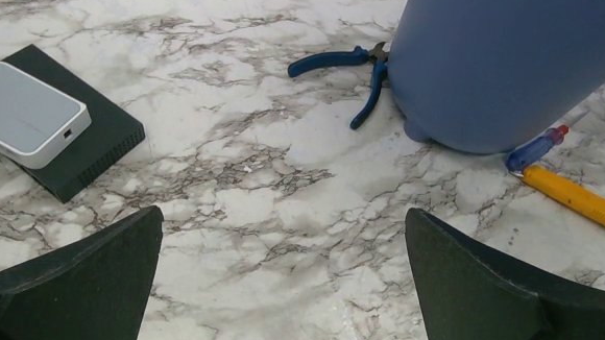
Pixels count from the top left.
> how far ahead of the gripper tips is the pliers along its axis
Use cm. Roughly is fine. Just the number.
36
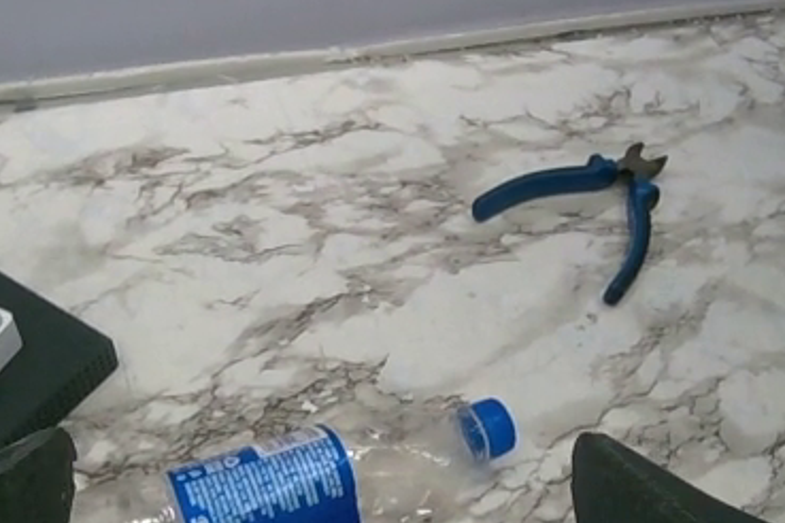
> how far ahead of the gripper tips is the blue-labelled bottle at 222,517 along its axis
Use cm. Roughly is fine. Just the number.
9
